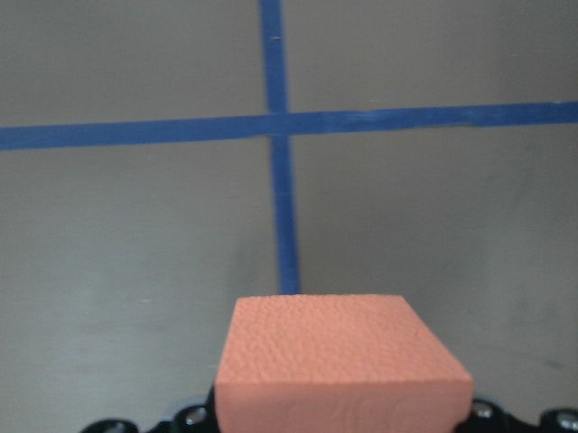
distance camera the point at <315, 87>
7.3 in
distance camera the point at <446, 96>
7.4 in
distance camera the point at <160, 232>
7.5 in
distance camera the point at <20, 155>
7.3 in
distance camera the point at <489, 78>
7.4 in
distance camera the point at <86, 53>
7.1 in
